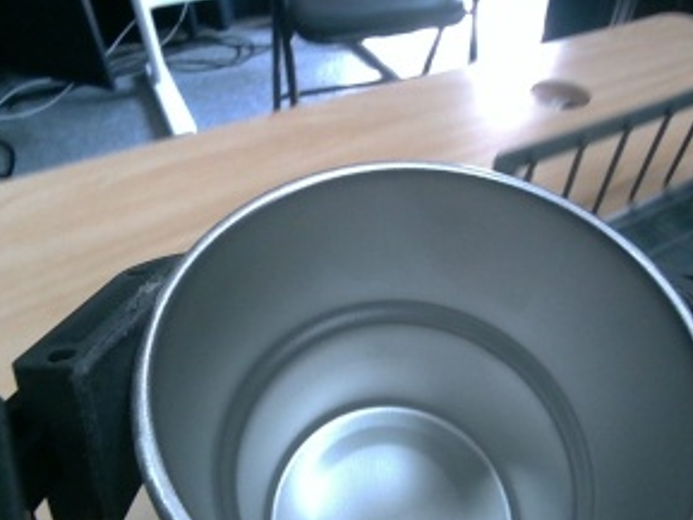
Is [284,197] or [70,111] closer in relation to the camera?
[284,197]

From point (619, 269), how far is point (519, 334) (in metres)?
0.022

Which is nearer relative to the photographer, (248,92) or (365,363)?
(365,363)

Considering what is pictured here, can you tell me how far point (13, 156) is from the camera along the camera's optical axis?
1.482m

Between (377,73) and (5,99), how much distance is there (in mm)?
1220

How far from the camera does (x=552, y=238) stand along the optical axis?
3.31 inches

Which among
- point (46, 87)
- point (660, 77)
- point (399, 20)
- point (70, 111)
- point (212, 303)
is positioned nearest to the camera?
point (212, 303)

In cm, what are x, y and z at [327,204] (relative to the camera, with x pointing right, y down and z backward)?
(-0.3, -0.9, -8.7)

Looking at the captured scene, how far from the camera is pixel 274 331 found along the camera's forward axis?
9.2 centimetres

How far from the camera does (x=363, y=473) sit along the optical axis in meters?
0.103

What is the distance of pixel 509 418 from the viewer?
3.84 inches

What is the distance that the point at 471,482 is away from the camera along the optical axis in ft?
0.330

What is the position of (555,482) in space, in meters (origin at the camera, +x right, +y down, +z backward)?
(0.037, 0.039, -0.090)

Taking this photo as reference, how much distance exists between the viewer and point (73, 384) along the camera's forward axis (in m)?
0.062

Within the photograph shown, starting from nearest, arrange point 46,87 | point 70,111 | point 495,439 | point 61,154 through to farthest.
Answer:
point 495,439, point 61,154, point 70,111, point 46,87

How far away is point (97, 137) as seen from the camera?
5.071ft

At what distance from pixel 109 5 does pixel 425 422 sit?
1964 millimetres

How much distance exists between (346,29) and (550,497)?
106.0 cm

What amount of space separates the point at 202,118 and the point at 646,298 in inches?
65.41

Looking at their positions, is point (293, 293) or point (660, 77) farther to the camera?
point (660, 77)

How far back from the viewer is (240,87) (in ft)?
5.704

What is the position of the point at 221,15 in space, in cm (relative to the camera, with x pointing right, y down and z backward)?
(-46.3, -91.1, -195.8)

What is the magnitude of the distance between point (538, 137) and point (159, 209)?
27.9 centimetres
